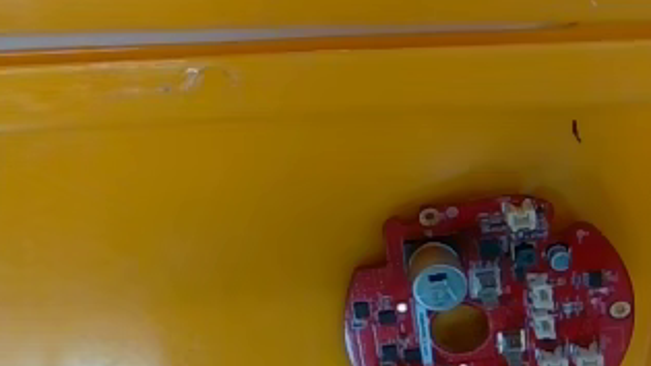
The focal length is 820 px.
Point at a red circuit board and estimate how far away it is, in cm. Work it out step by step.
Position in the image: (536, 315)
Edges: (346, 317), (633, 317)
Span in the image = 633 − 346 = 287 px
Physical span ≈ 9.1 cm
Depth = focal length × physical span ÷ span in the image = 820 × 9.1 ÷ 287 = 26.0 cm
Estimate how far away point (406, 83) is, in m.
0.174
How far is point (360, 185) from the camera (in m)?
0.253
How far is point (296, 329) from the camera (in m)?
0.272
